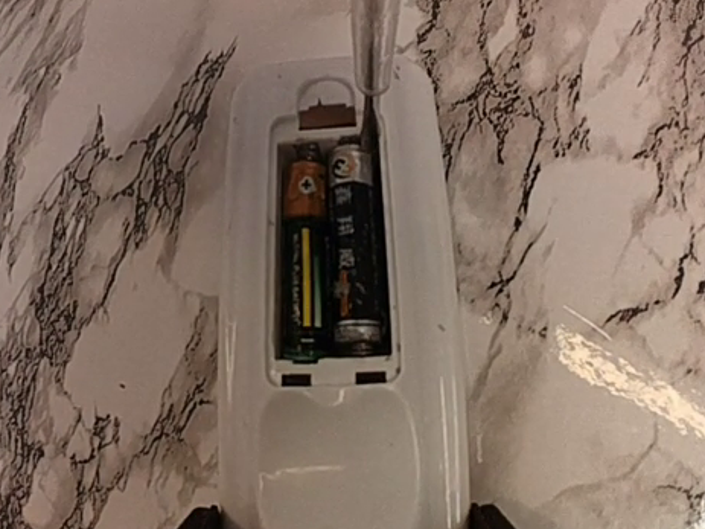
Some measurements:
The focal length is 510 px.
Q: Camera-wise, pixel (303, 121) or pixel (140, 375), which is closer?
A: pixel (303, 121)
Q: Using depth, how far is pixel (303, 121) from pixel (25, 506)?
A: 16.9 centimetres
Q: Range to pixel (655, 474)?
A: 9.6 centimetres
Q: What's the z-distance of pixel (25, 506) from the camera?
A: 15.0 centimetres
